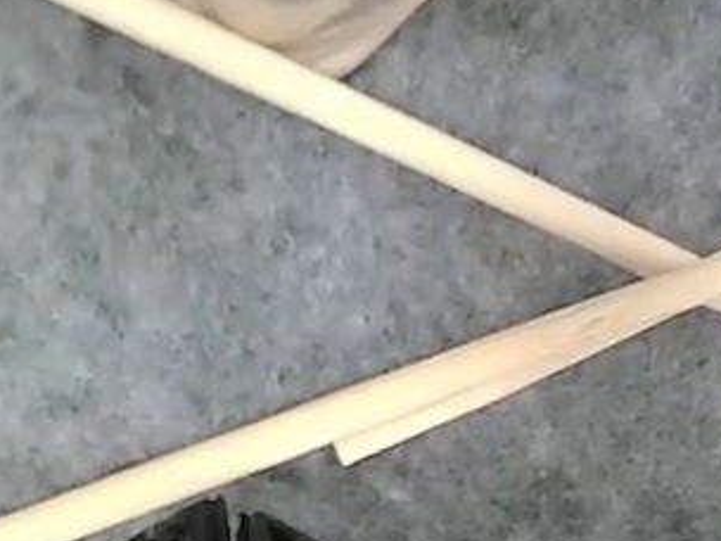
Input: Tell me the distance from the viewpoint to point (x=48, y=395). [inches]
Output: Roughly 5.2 in.
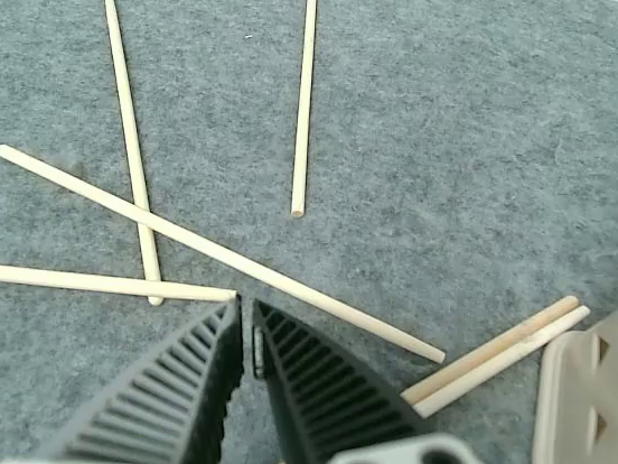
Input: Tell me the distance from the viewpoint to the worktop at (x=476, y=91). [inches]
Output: Roughly 11.0 in.
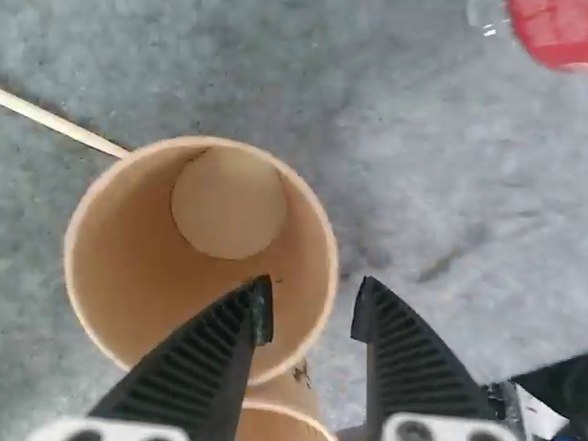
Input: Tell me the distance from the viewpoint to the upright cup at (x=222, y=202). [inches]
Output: Roughly 7.9 in.
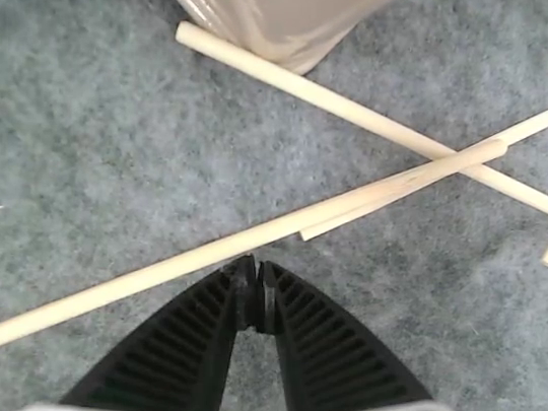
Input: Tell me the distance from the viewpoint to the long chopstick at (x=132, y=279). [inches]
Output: Roughly 5.2 in.
